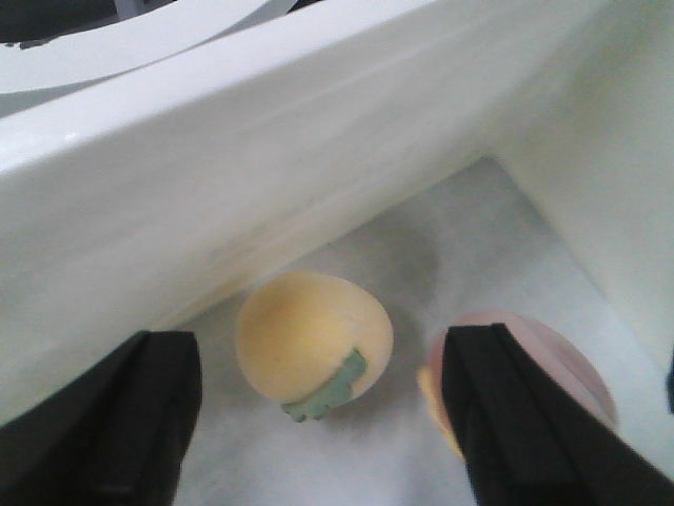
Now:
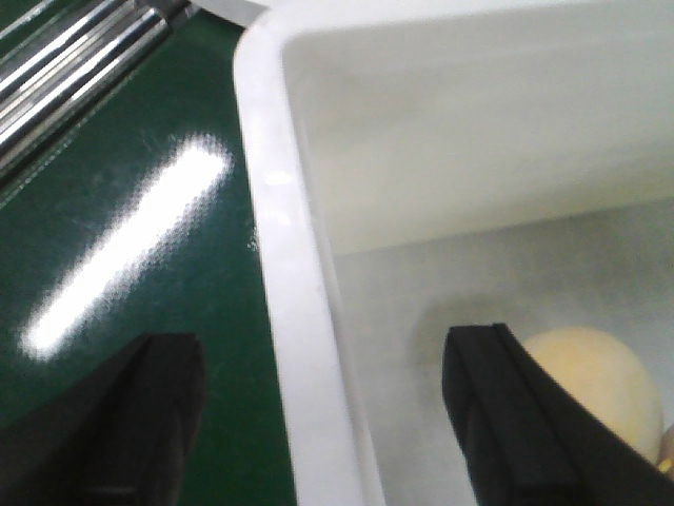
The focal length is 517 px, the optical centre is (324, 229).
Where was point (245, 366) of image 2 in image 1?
out of view
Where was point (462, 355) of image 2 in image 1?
on the gripper
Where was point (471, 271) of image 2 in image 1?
[228, 338]
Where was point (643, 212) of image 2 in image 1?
[388, 212]
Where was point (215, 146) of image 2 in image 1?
out of view
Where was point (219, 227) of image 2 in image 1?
out of view
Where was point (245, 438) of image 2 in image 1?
out of view
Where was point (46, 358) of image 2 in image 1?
out of view
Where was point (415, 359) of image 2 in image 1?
[186, 465]
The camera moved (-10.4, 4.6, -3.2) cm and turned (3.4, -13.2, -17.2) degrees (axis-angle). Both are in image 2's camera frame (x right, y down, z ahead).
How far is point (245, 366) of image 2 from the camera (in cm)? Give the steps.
Same point in image 1: out of view, so can't triangulate
Depth ≈ 33.5 cm
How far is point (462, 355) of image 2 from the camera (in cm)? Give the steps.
Same point in image 1: it moves with the camera, so can't triangulate
Depth ≈ 10.0 cm
